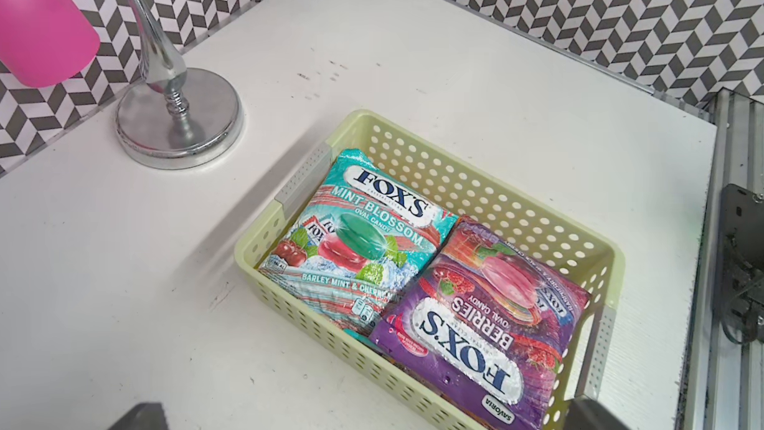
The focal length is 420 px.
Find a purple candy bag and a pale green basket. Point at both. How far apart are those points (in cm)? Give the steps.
Purple candy bag: pixel (477, 329), depth: about 33.4 cm
Pale green basket: pixel (431, 171), depth: about 44.1 cm
Difference across the image: about 11.8 cm
Depth difference = 44.1 - 33.4 = 10.7 cm
Distance = sqrt(difference across the image^2 + depth difference^2) = sqrt(11.8^2 + 10.7^2) = 15.9 cm
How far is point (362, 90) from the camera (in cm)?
58.3
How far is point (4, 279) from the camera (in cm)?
40.1
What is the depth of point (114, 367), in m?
0.364
